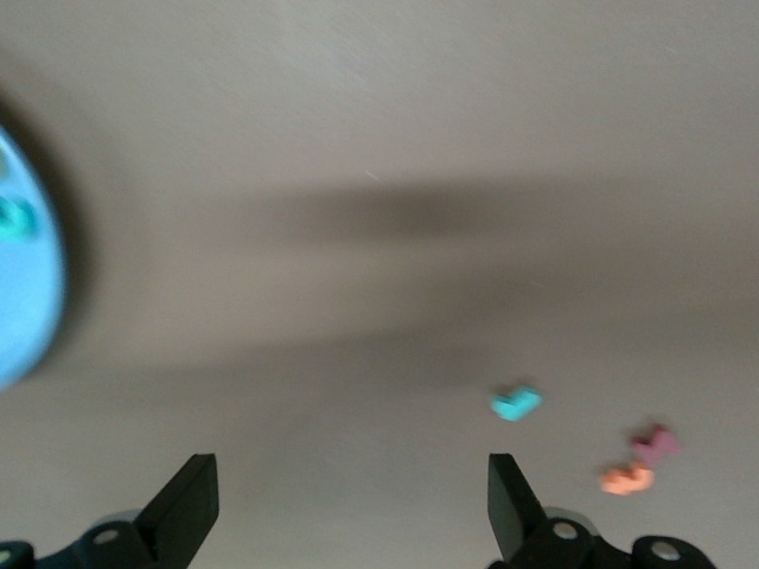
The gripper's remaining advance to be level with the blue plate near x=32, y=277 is 8.8 cm.
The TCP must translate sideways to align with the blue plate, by 18.0 cm to the left.
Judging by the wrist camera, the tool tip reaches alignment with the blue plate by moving up.
